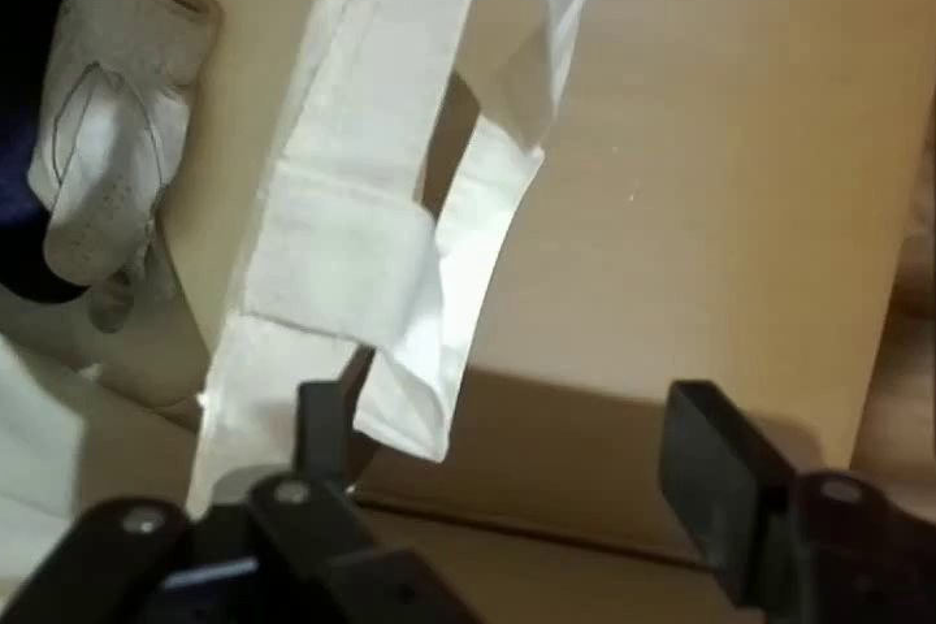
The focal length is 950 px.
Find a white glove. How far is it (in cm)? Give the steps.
Location: (118, 124)
Endpoints: (41, 109), (186, 142)
Size in pixels = √((186 - 41)² + (142 - 109)²) = 149 px
Real size ≈ 5.6 cm
Depth = focal length × real size / size in pixels = 950 × 5.6 / 149 = 35.7 cm
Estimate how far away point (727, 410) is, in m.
0.15
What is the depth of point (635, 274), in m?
0.46
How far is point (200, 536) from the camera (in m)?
0.12
